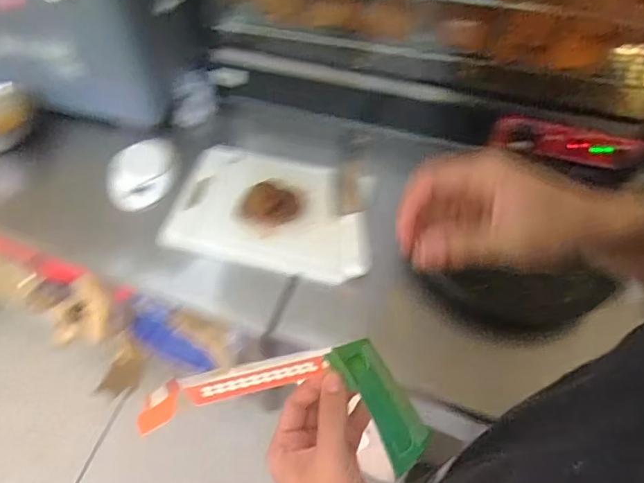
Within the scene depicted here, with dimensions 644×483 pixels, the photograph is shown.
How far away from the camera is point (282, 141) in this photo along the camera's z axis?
1.062 m

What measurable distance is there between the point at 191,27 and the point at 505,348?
33.24 inches

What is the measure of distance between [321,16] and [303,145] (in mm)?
253

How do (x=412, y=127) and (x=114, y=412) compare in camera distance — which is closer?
(x=412, y=127)

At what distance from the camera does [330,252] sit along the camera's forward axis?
836 millimetres

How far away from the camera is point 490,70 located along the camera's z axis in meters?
0.902

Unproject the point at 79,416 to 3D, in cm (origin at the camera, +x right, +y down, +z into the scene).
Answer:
(-70.7, 50.7, 131.7)

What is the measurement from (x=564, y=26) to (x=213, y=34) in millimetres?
627

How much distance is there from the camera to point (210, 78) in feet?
3.337

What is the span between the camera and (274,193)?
0.893 meters

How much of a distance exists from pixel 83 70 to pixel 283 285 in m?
0.627

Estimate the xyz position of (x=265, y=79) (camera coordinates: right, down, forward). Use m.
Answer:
(-0.121, -0.337, 1.003)

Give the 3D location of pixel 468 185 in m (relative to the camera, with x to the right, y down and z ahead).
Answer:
(0.099, -0.038, 0.346)

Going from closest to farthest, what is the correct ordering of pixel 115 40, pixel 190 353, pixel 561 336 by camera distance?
pixel 561 336
pixel 115 40
pixel 190 353

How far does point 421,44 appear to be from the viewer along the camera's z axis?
0.899 m

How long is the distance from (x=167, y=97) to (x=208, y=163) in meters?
0.210

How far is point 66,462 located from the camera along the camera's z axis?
1.285 metres

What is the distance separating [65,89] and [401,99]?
709mm

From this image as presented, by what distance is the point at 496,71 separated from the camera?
2.959 feet

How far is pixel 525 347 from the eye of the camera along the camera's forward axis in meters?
0.827

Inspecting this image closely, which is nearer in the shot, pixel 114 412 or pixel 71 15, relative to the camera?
pixel 71 15

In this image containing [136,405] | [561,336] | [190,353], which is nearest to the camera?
[561,336]

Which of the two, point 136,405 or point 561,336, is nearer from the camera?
point 561,336
